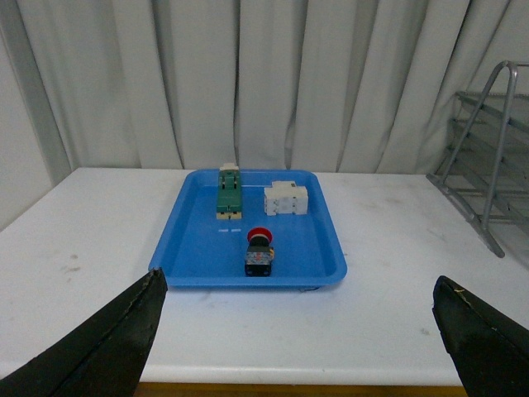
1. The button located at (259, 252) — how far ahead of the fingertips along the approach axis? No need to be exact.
~11 inches
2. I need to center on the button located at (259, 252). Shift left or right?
left
